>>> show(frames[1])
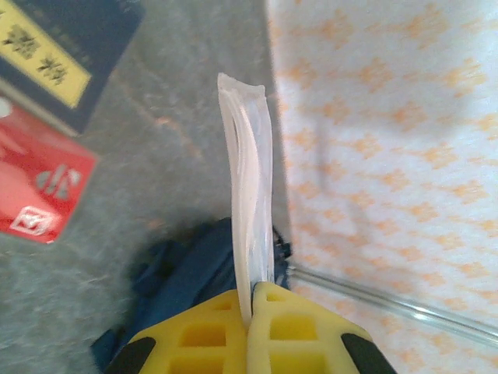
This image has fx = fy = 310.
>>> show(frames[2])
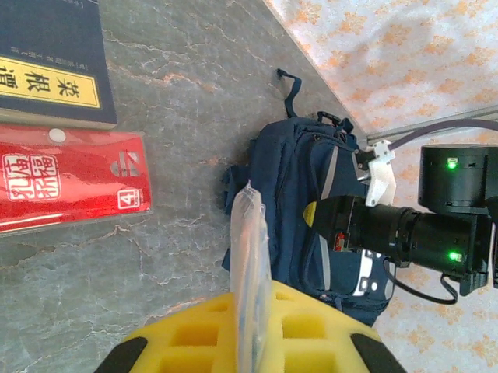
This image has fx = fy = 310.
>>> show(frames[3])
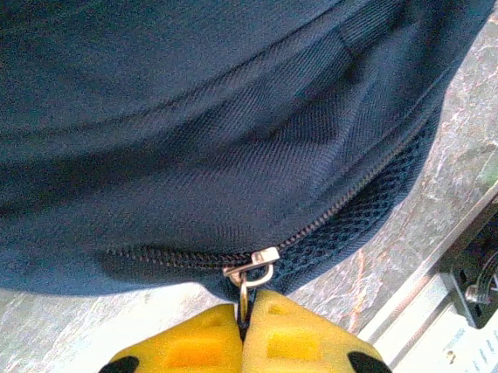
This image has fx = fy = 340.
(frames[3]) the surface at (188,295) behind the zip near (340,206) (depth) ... 5 centimetres
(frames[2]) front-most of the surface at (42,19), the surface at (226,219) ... The surface at (42,19)
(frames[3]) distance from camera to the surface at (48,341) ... 14 centimetres
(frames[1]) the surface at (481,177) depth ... 53 centimetres
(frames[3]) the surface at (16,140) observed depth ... 11 centimetres
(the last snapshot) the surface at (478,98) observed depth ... 27 centimetres
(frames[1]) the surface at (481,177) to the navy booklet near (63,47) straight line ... 63 centimetres
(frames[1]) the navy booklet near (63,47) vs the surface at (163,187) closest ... The navy booklet near (63,47)
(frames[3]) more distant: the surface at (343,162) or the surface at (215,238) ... The surface at (343,162)
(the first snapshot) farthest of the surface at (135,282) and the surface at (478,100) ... The surface at (478,100)
